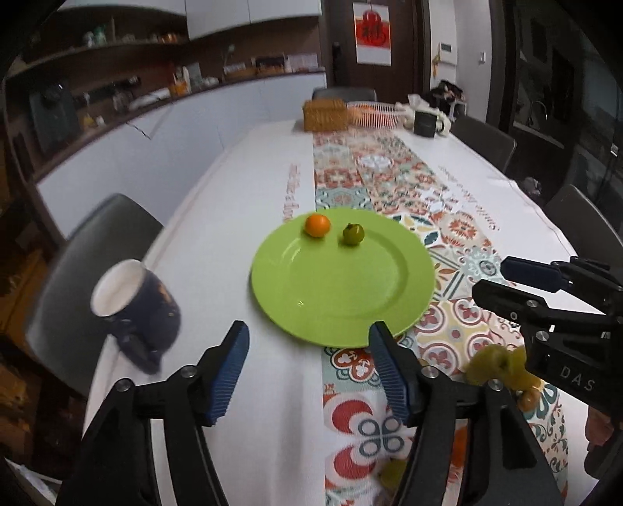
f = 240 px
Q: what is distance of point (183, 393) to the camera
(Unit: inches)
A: Roughly 2.5 in.
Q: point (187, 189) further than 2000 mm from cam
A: No.
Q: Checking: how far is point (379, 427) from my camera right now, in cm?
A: Point (379, 427) sits about 16.6 cm away.
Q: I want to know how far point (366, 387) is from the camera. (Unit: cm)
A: 19.4 cm.
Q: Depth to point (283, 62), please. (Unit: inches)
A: Roughly 55.7 in.
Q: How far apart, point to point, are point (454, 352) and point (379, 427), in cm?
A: Looks like 11.0 cm.
